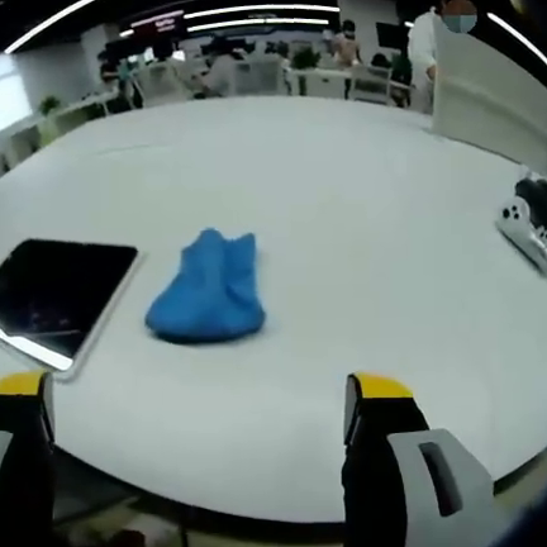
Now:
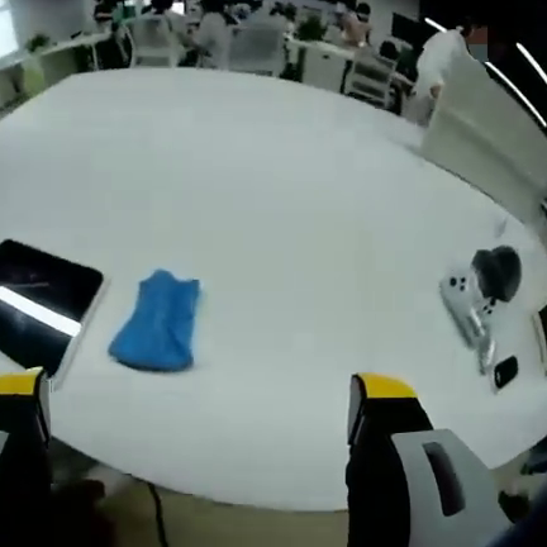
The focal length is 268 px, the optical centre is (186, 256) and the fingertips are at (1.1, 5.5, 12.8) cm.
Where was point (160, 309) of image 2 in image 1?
[212, 266]
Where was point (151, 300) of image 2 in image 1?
[198, 261]
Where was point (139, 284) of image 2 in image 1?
[181, 251]
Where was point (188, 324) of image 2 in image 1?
[248, 280]
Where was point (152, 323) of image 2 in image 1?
[203, 282]
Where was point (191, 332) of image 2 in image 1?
[254, 288]
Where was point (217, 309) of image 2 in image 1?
[277, 265]
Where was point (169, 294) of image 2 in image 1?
[220, 251]
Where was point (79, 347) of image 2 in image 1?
[106, 325]
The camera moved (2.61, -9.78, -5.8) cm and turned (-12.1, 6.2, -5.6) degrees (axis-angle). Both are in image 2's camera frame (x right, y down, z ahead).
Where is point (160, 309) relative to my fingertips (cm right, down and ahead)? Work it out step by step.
Match in image 1: (212, 266)
Lens distortion: small
With the camera's turn undone = (212, 266) rotated by (12.1, -6.2, 5.6) degrees = (185, 210)
Parallax in y = 210 - 309 = -99 px
Pixels from centre = 210 - 256 = -46 px
Depth = (focal length * move down - pixels from centre * move ahead) / parallax = (268 * (-9.78) - (-46) * (-5.8)) / (-99) = (-2621.04 - 266.8) / (-99) = -2887.84 / (-99) = 29.2 cm
Right of the camera = (x - centre x) * depth / focal length = (160 - 186) * 29.2 / 268 = -2.8 cm
Down from the camera = (y - centre y) * depth / focal length = (309 - 256) * 29.2 / 268 = 5.8 cm
Offset = (right, down, depth) - fingertips = (-2.8, 5.8, 29.2) - (1.1, 5.5, 12.8) = (-3.9, 0.3, 16.4) cm
Between the fingers? no
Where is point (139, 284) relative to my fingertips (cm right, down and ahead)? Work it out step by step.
Match in image 1: (181, 251)
Lens distortion: small
With the camera's turn undone = (181, 251) rotated by (12.1, -6.2, 5.6) degrees = (155, 191)
Parallax in y = 191 - 284 = -93 px
Pixels from centre = 191 - 256 = -65 px
Depth = (focal length * move down - pixels from centre * move ahead) / parallax = (268 * (-9.78) - (-65) * (-5.8)) / (-93) = (-2621.04 - 377) / (-93) = -2998.04 / (-93) = 32.2 cm
Right of the camera = (x - centre x) * depth / focal length = (139 - 186) * 32.2 / 268 = -5.6 cm
Down from the camera = (y - centre y) * depth / focal length = (284 - 256) * 32.2 / 268 = 3.4 cm
Offset = (right, down, depth) - fingertips = (-5.6, 3.4, 32.2) - (1.1, 5.5, 12.8) = (-6.7, -2.1, 19.4) cm
Between the fingers? no
